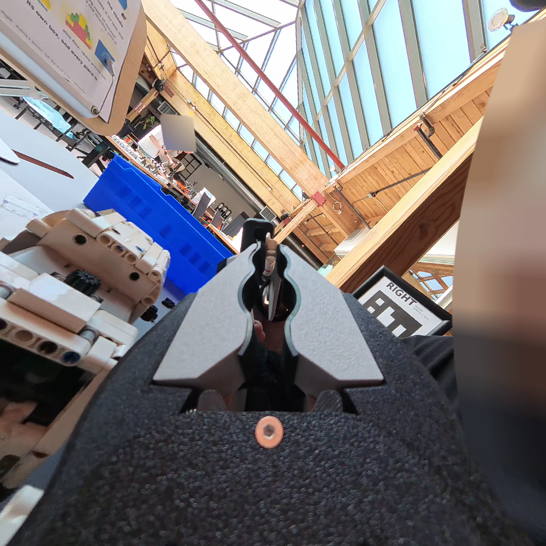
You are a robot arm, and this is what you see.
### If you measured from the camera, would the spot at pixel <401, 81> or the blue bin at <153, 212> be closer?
The blue bin at <153, 212>

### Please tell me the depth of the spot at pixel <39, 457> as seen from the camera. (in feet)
0.3 feet

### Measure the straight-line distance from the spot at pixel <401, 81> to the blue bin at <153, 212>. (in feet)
16.9 feet

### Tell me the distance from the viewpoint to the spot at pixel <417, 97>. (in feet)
11.5 feet

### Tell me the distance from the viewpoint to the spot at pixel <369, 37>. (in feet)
13.4 feet

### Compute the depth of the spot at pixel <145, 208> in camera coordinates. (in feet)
1.3 feet

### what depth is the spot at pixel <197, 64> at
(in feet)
15.6 feet

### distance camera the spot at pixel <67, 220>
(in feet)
0.4 feet

